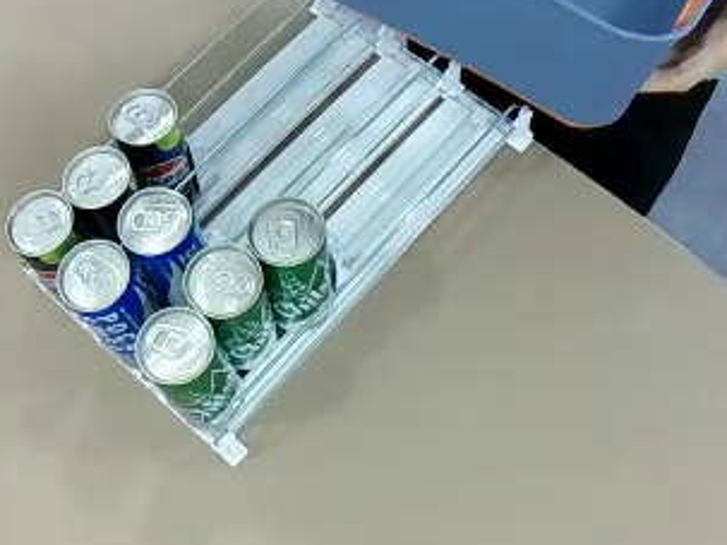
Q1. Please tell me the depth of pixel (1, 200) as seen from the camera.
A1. Maybe 73.9 cm.

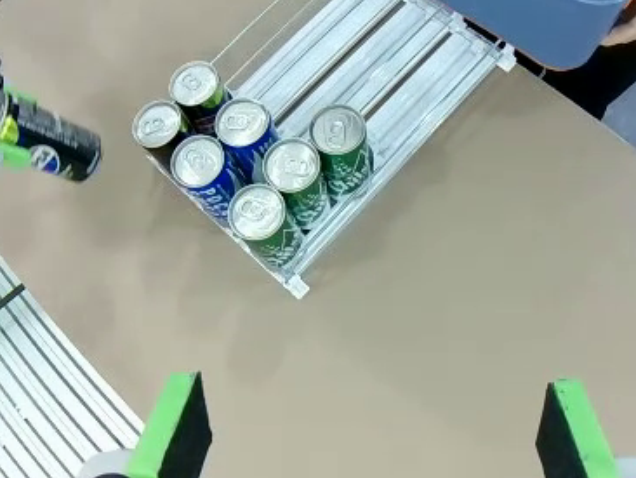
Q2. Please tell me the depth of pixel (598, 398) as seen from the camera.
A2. Maybe 58.9 cm.

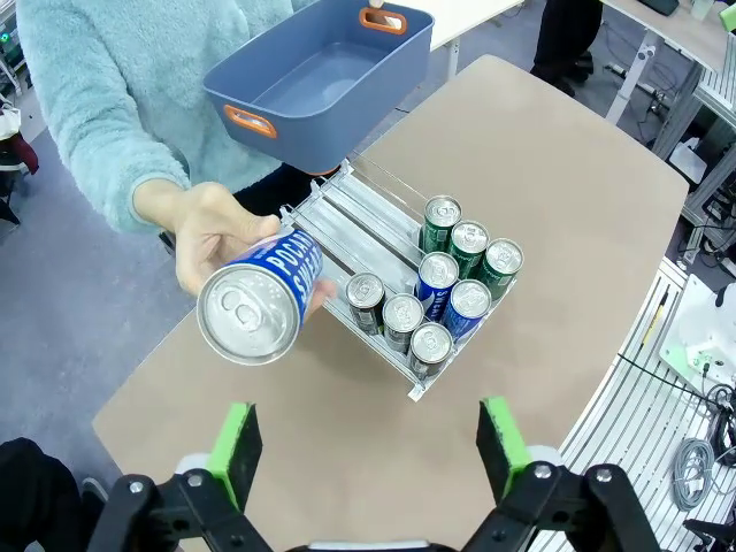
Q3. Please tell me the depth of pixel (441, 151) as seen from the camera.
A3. Maybe 77.4 cm.

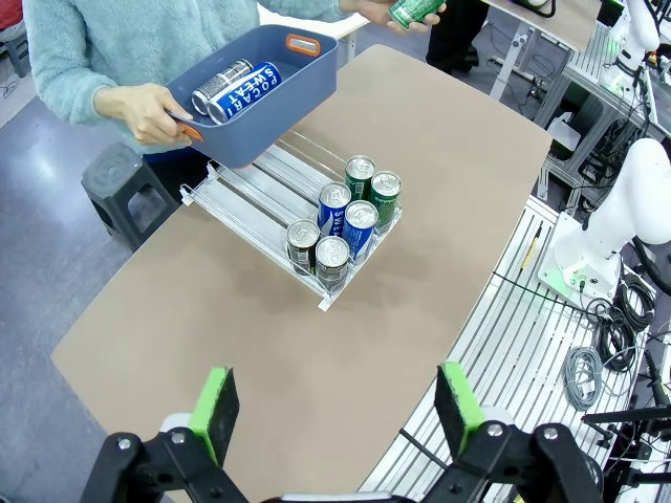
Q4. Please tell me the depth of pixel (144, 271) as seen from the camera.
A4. Maybe 67.1 cm.

